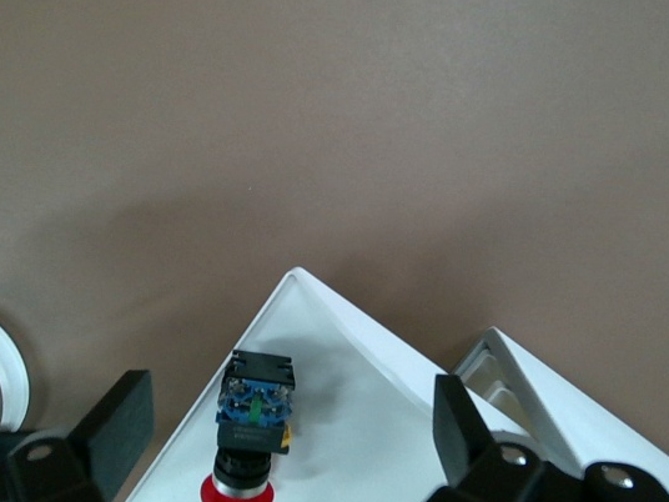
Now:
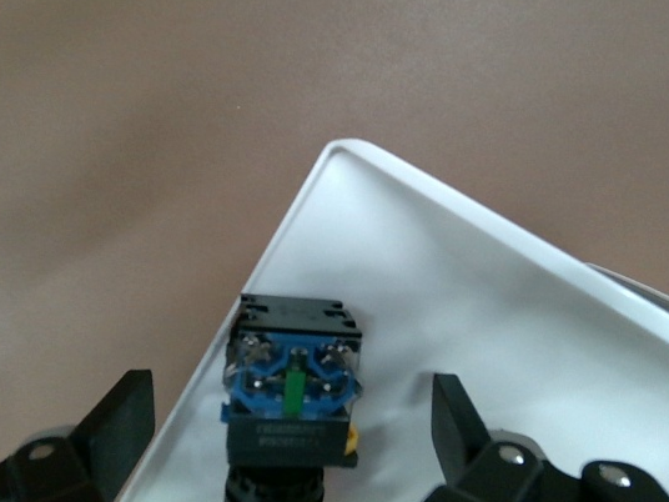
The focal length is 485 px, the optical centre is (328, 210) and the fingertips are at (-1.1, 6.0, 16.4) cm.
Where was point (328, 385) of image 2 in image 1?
[274, 408]
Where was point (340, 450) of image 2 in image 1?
[278, 444]
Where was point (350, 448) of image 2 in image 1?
[284, 444]
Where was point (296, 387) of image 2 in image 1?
[256, 408]
